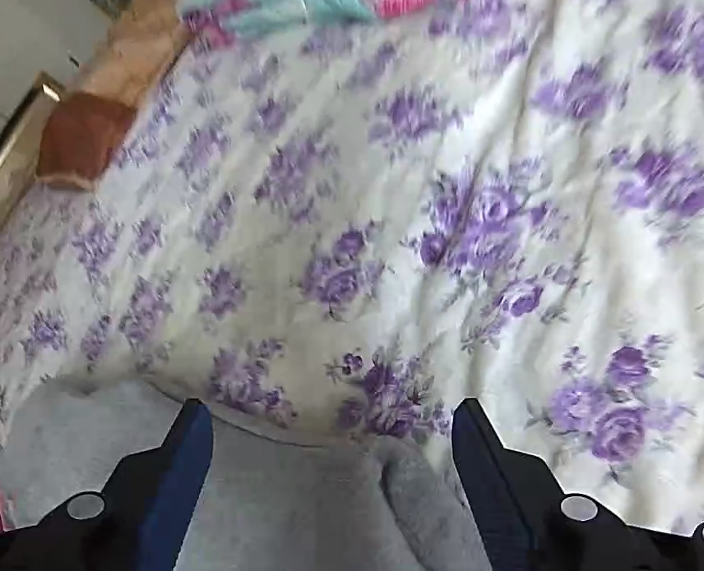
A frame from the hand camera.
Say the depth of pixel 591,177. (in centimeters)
21.2cm.
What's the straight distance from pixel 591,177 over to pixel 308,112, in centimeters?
22.6cm.
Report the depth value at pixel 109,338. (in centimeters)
39.5cm.
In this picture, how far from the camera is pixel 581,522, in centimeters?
7.0cm.
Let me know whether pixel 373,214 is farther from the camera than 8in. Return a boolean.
True
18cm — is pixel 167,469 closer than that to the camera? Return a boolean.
True
